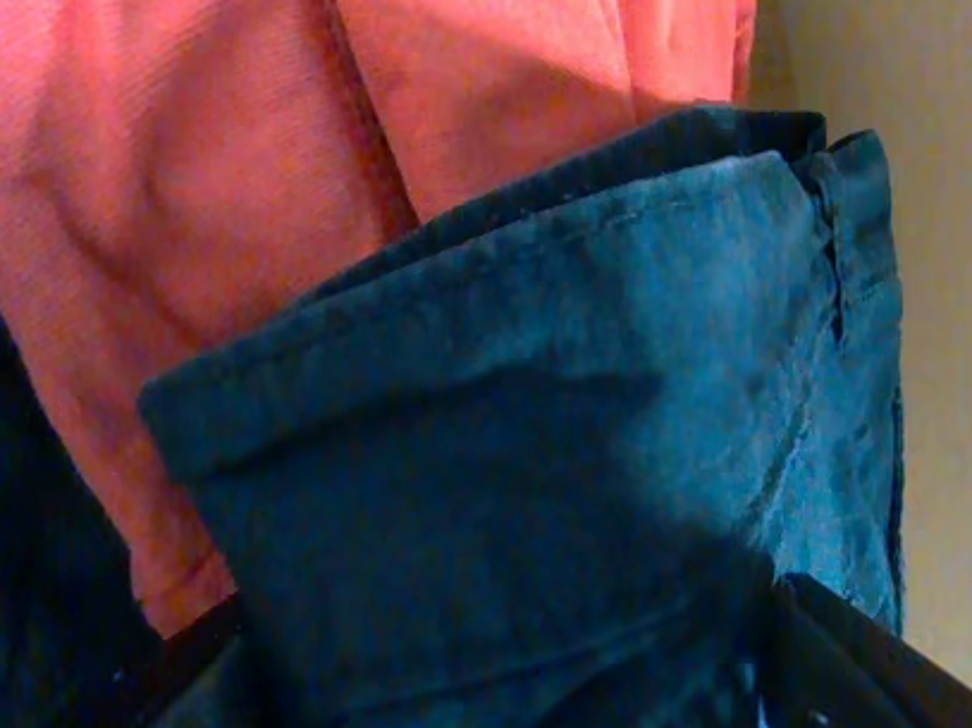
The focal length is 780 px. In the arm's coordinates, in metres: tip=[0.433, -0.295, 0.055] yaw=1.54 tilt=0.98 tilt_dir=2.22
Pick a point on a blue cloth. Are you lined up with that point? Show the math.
Blue cloth: at (552, 433)
Going straight down, the gripper lands at: (531, 611)
Offset right in the image ≈ -0.011 m, after correcting for the viewing angle (in raw pixels, the point is right of the landing spot)
Offset up in the image ≈ 0.022 m
Image right, in the arm's axes = (cos(yaw), sin(yaw)) = (cos(1.54), sin(1.54)) = (0.031, 1.000)
Image up, in the arm's axes = (-sin(yaw), cos(yaw)) = (-1.000, 0.031)
Move = offset right * image right + offset up * image up = -0.011 * (0.031, 1.000) + 0.022 * (-1.000, 0.031) = (-0.022, -0.010) m
Goal = tip + move = (0.433, -0.295) + (-0.022, -0.010) = (0.411, -0.305) m
Distance to move = sqrt((-0.022)^2 + (-0.010)^2) = 0.024 m
Lined up (within 0.02 m)? 0.024 >= 0.02, so no
